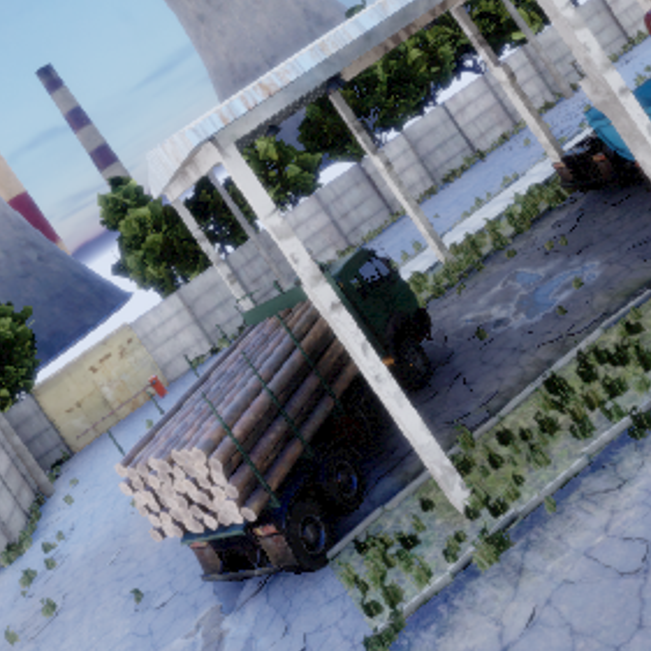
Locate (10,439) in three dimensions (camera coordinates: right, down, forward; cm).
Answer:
(-1387, 478, 3274)

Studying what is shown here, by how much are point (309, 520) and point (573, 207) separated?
1479cm

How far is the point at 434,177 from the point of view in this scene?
41.6m

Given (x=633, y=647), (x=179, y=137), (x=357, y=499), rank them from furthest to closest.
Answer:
1. (x=357, y=499)
2. (x=179, y=137)
3. (x=633, y=647)

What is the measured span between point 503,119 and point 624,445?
3248 centimetres

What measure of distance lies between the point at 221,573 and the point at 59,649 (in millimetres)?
6428

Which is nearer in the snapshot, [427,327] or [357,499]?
[357,499]

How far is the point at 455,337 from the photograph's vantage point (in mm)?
21713

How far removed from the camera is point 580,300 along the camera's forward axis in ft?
62.5

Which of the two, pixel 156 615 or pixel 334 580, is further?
pixel 156 615

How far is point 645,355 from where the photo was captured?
48.5 feet

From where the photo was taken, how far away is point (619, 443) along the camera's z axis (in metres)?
13.6

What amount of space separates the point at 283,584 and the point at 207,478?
3000mm

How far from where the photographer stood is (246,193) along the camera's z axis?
12.6 meters

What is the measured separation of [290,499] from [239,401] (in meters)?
2.09

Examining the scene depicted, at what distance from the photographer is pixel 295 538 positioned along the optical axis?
50.1 feet

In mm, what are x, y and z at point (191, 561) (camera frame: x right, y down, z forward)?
(-3402, 5544, 19437)

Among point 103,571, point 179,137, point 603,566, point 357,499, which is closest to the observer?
point 603,566

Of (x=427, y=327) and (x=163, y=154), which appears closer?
(x=163, y=154)

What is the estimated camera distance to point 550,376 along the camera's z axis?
52.4ft

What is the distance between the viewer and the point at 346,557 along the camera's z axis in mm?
15550

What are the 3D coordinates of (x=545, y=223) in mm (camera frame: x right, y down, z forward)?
(7201, -3594, 25480)

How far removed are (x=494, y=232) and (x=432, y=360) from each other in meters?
7.52
